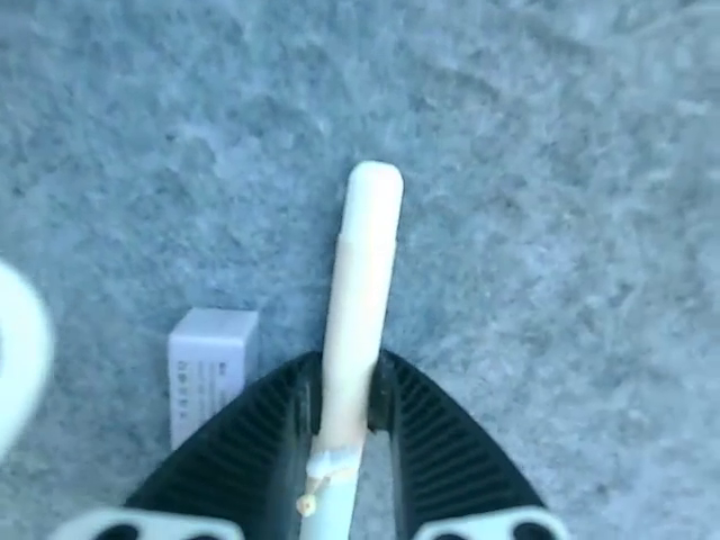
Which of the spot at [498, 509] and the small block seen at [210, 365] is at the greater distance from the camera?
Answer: the small block seen at [210, 365]
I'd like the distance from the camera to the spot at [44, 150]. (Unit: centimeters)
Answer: 10.6 cm
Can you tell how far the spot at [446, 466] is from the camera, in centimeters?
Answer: 8.8 cm
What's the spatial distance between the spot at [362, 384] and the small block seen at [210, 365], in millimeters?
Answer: 32 mm
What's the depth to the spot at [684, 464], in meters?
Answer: 0.124 m
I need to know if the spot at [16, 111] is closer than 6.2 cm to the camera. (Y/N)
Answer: N
